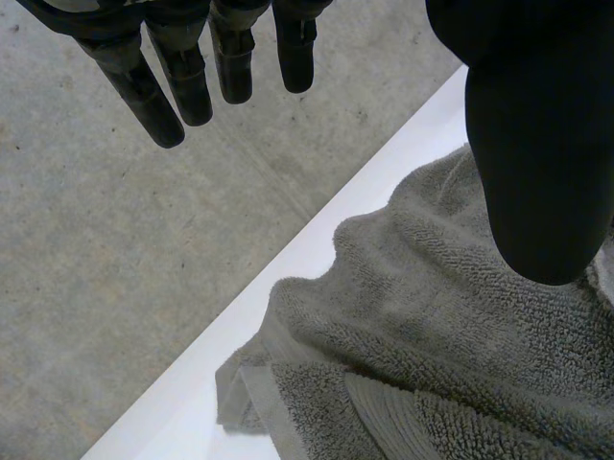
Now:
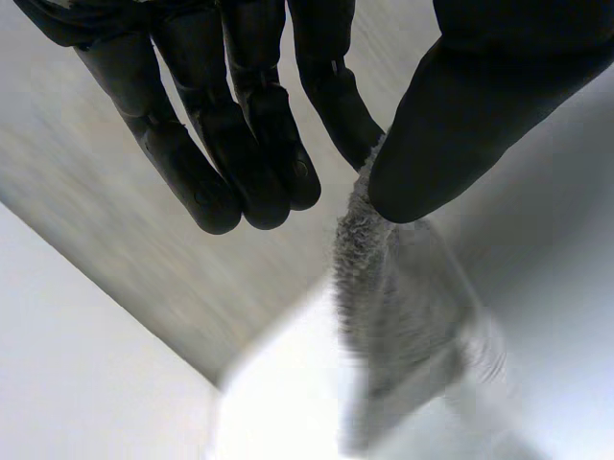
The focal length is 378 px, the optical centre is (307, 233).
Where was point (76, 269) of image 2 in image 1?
out of view
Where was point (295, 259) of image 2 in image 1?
[145, 332]
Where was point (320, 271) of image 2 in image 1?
[176, 343]
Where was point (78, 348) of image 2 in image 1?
out of view
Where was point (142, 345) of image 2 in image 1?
out of view
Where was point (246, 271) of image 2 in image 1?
[88, 351]
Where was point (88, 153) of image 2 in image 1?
out of view
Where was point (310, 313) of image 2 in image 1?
[160, 391]
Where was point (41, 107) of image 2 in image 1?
out of view
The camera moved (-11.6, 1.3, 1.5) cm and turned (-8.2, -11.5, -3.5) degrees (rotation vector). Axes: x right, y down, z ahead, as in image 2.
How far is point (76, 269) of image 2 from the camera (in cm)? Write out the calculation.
Same point in image 1: out of view, so can't triangulate
Depth ≈ 58.7 cm
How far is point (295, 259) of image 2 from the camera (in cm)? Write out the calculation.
Same point in image 1: (145, 332)
Lens distortion: small
With the camera's turn undone = (145, 332) rotated by (8.2, 11.5, 3.5) degrees = (228, 265)
Shift in x = 228 - 295 = -67 px
Pixels from centre = 228 - 307 = -79 px
Depth = (focal length · move right - pixels from centre · move ahead) / shift = (378 · (-11.6) - (-79) · 1.5) / (-67) = (-4384.8 - (-118.5)) / (-67) = -4266.3 / (-67) = 63.7 cm
